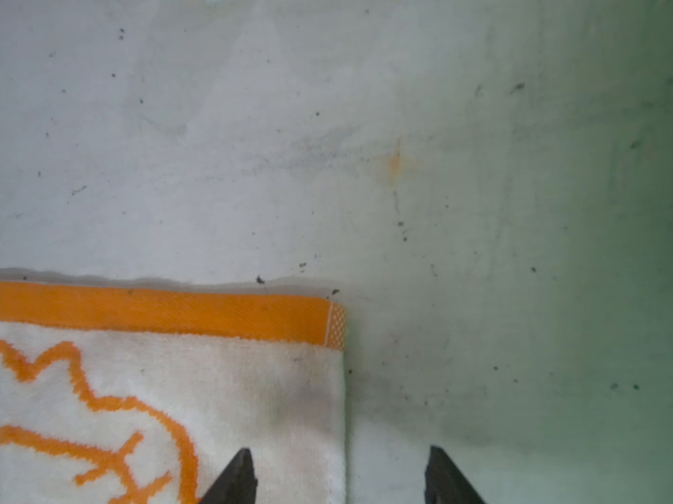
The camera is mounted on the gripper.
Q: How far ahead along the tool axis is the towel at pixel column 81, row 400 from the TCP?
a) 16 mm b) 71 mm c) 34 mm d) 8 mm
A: c)
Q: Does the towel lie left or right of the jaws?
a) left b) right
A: a)
